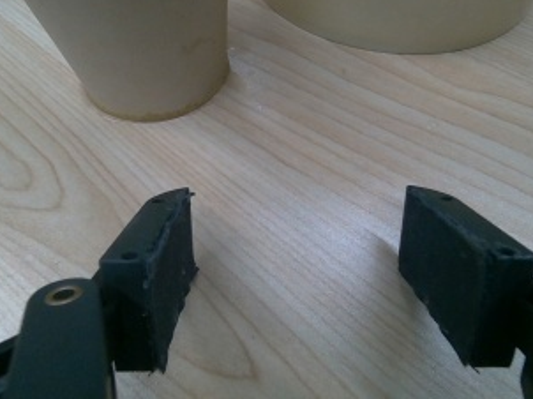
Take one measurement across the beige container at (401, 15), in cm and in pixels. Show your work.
Real size ≈ 9.6 cm
Edge pixels: (281, 14), (523, 14)
Size in the image = 523 - 281 = 242 px
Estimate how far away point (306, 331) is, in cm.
9.8
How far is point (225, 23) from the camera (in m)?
0.129
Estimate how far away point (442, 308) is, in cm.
7.5
